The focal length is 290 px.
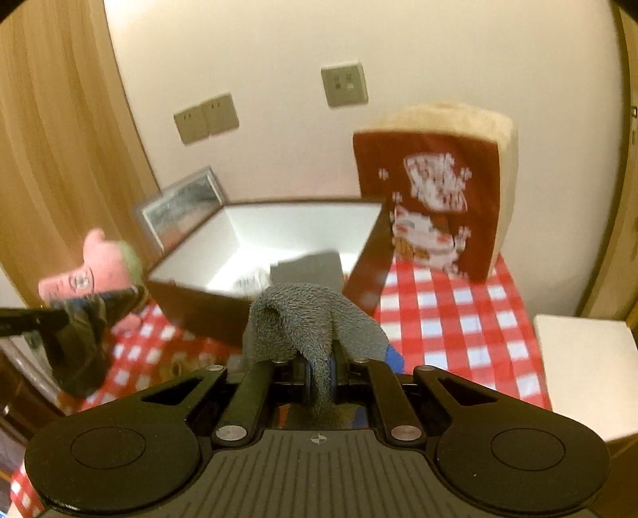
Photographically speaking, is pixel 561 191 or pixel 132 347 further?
pixel 561 191

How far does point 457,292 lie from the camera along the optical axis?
410 millimetres

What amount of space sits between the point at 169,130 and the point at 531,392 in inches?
35.00

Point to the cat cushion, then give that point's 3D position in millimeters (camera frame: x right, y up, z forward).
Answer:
(435, 207), at (165, 96, 393)

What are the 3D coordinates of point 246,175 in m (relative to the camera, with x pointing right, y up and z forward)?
(-0.177, 0.245, 0.688)

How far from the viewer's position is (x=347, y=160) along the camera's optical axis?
0.622 m

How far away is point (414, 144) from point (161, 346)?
0.507m

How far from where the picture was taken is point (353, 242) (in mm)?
515

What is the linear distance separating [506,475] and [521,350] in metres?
0.347

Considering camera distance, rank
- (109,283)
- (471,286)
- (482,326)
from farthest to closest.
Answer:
(109,283)
(471,286)
(482,326)

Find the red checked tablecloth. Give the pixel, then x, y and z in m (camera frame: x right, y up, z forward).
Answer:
[459, 319], at (0.191, -0.060, 0.373)

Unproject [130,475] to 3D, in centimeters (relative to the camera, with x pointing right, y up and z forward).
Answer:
(-3.5, -3.7, 3.7)

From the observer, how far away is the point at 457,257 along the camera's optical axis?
0.413 metres

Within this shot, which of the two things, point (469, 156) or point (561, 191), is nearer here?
point (469, 156)

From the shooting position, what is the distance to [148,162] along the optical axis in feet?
2.272

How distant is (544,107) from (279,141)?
61.6cm

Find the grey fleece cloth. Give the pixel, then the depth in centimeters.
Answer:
(307, 319), 11.3 centimeters

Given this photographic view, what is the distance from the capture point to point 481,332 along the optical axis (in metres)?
0.345

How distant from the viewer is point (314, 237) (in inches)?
21.38

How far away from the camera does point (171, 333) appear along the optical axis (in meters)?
0.476
